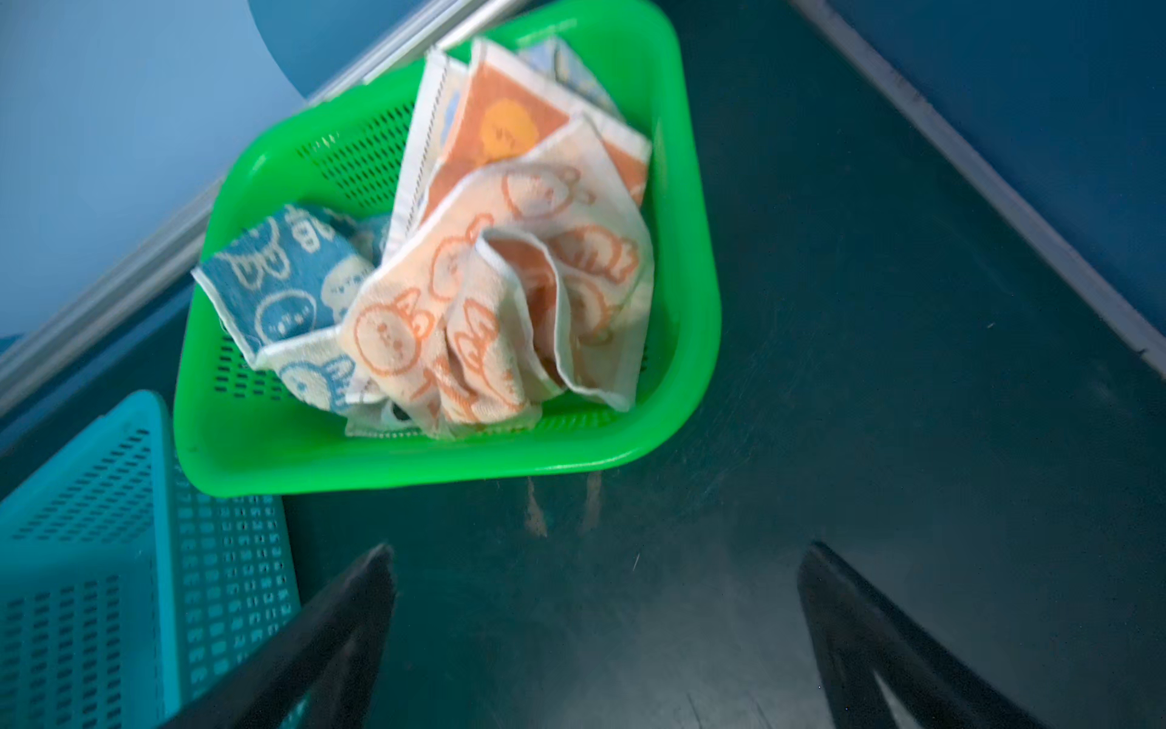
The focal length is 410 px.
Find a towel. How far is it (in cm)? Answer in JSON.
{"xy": [504, 312], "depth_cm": 20.8}
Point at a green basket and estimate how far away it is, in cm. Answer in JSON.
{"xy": [257, 444], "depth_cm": 28.3}
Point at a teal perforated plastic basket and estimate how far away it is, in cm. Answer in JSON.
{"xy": [164, 613], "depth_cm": 23.7}
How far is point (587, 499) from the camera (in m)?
0.28
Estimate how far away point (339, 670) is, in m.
0.08
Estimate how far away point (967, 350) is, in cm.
22.9
